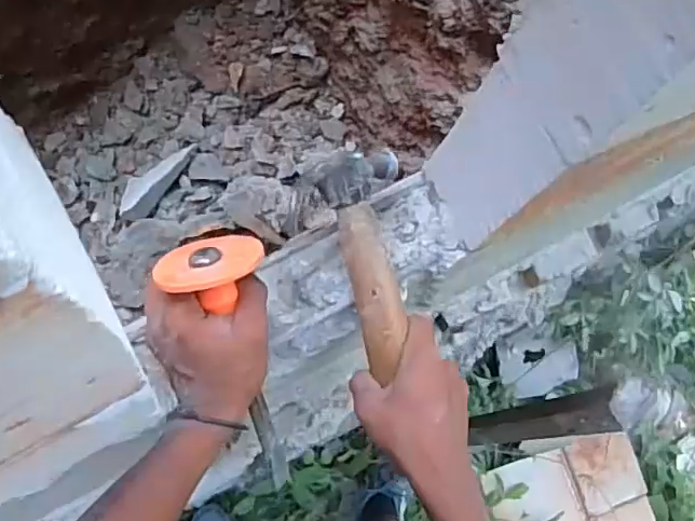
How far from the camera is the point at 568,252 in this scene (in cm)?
66.8

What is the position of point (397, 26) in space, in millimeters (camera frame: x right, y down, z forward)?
(63, -273, 733)

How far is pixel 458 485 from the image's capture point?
1.431 ft

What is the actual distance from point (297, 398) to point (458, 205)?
0.769 ft

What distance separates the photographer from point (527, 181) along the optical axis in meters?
0.407

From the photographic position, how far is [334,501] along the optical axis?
1341mm

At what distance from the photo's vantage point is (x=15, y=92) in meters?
0.806

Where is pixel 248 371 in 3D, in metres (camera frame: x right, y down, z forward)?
(-0.067, 0.075, 0.445)

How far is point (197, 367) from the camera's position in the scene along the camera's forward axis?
1.425ft

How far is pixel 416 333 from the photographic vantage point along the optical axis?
1.618 ft

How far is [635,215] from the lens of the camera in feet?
2.282

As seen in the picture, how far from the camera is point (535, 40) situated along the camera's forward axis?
33.1 cm

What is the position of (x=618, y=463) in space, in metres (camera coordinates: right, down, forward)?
(0.614, 0.414, 1.340)
